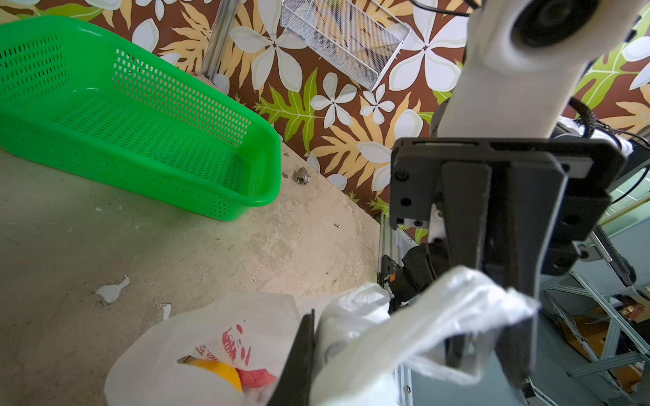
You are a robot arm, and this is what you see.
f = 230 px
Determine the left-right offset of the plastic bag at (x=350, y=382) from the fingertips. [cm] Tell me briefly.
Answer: Estimate: 0.7 cm to the right.
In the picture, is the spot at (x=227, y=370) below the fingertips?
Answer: Yes.
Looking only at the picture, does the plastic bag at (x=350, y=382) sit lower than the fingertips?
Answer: Yes.
